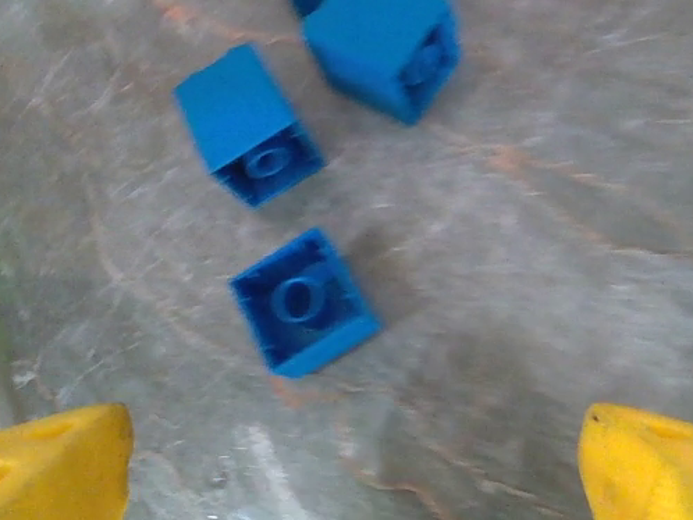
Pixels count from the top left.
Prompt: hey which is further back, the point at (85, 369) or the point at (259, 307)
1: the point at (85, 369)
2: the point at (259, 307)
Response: 1

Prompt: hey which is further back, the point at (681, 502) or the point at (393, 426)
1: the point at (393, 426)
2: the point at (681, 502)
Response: 1

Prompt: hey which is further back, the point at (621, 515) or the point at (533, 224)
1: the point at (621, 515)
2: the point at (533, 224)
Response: 2

